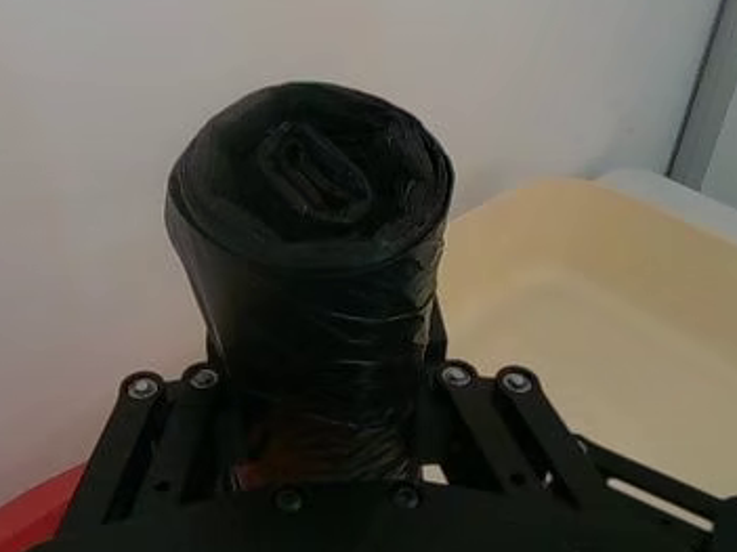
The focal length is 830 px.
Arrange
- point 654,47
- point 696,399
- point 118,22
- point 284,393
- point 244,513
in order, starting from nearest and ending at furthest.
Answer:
1. point 244,513
2. point 284,393
3. point 118,22
4. point 696,399
5. point 654,47

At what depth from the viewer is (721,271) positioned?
53.9 centimetres

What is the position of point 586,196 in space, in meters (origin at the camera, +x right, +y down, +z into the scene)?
(0.149, -0.055, 0.577)

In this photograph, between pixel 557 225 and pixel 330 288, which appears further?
pixel 557 225

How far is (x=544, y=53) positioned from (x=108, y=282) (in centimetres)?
34.5

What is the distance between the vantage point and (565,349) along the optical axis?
563 millimetres

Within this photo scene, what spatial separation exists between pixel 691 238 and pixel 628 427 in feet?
0.42

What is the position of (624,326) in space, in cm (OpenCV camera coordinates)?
(17.3, 3.4, 57.8)

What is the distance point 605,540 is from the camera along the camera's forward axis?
0.388ft

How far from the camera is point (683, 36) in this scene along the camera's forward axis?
0.75 metres

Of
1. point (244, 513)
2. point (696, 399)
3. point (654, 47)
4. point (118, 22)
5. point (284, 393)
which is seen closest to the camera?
point (244, 513)

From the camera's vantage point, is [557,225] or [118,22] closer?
[118,22]

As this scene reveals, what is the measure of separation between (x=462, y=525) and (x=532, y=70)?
492 mm

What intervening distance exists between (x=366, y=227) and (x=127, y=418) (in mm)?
60

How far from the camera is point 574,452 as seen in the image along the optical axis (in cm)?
14.8

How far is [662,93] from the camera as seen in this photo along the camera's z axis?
78.7 cm

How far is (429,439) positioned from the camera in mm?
159

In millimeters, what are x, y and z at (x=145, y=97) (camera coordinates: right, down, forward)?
(-96, -77, 349)

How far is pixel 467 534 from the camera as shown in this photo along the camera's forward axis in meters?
0.12

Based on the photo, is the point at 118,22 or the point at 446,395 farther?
the point at 118,22

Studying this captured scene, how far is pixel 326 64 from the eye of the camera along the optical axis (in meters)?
0.42

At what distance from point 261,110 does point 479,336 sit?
0.44m

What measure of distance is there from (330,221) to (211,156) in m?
0.02
